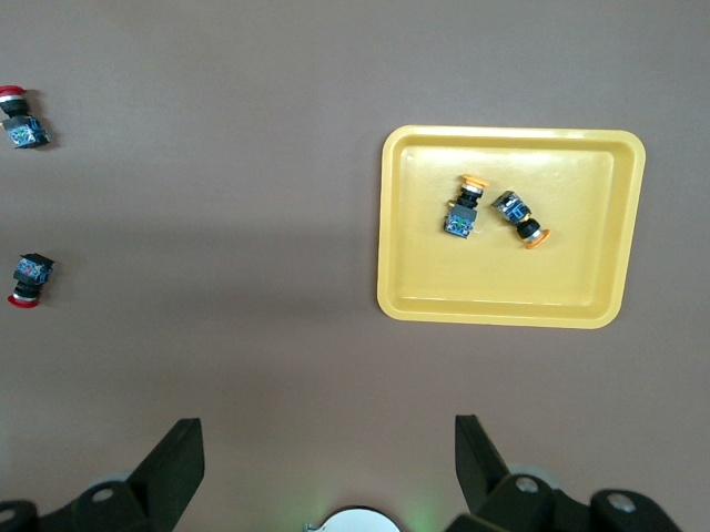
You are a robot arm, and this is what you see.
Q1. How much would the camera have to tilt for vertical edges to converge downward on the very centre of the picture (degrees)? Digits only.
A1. 14

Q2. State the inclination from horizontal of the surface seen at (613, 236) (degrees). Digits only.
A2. 50

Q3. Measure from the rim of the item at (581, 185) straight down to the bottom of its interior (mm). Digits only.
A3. 22

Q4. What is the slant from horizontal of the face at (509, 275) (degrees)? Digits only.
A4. 1

